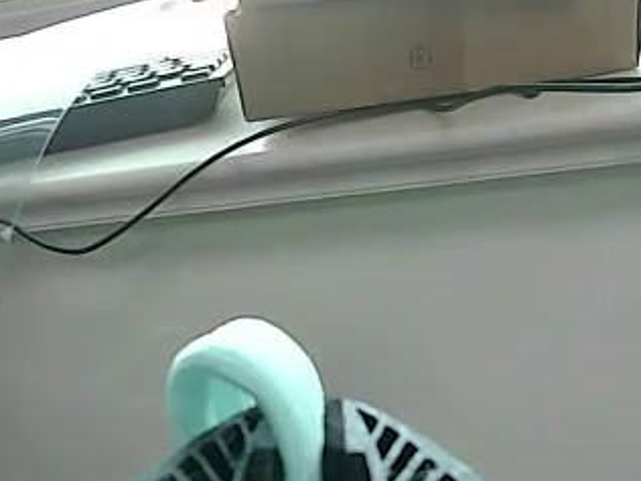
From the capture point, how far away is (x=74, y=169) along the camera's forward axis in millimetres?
447

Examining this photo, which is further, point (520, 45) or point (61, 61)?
point (61, 61)

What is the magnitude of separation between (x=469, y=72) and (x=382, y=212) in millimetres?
74

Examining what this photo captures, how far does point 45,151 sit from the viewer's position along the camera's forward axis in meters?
0.466

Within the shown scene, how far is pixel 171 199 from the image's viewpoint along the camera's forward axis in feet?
1.426

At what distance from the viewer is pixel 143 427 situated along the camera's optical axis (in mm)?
522

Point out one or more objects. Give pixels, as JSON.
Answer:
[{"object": "strap", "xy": [258, 390]}]

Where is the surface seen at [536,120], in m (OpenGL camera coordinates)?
(0.087, 0.048, -0.371)

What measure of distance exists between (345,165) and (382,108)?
3.5cm

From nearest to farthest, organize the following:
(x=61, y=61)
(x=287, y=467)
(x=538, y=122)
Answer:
(x=287, y=467) → (x=538, y=122) → (x=61, y=61)

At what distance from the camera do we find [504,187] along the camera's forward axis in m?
0.397

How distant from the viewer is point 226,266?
46.5 centimetres

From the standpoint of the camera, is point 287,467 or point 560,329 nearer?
point 287,467

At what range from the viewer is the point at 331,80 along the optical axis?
0.401 meters

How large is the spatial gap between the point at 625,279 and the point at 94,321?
27.5 cm

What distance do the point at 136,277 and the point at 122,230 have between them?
3.6cm

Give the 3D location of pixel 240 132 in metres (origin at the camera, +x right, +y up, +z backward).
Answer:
(-0.037, 0.050, -0.427)

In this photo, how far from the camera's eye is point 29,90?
1.645 ft
